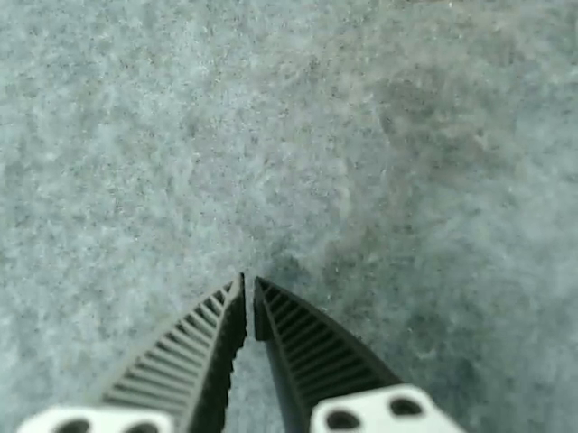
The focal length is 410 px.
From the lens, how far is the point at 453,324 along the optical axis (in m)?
0.141

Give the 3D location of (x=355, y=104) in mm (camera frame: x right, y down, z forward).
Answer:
(26, -44, 158)

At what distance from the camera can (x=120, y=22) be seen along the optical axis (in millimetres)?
172

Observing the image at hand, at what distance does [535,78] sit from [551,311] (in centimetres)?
8.7

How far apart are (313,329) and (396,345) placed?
5.5 centimetres

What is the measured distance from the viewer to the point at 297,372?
8.7 centimetres

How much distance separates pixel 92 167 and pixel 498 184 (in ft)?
0.502

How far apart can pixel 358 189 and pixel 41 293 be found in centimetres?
12.2

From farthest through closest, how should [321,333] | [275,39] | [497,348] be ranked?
1. [275,39]
2. [497,348]
3. [321,333]

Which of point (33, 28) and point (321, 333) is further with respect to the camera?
point (33, 28)

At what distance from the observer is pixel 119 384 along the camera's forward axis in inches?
3.21

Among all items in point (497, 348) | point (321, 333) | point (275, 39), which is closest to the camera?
point (321, 333)

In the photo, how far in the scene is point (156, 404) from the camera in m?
0.077

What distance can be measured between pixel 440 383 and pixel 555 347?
0.134 feet

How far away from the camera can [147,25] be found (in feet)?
0.559

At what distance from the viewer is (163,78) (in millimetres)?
164

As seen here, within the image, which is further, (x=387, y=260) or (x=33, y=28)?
(x=33, y=28)

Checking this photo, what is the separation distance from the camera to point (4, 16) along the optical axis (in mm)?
178

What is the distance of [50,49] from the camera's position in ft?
0.563

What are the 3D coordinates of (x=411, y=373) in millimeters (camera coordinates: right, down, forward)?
(42, 53, 140)

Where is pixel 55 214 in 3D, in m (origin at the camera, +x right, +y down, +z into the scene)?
(-0.088, -0.001, 0.155)

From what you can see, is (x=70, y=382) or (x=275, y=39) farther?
(x=275, y=39)

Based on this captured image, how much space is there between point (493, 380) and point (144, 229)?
13.2 cm
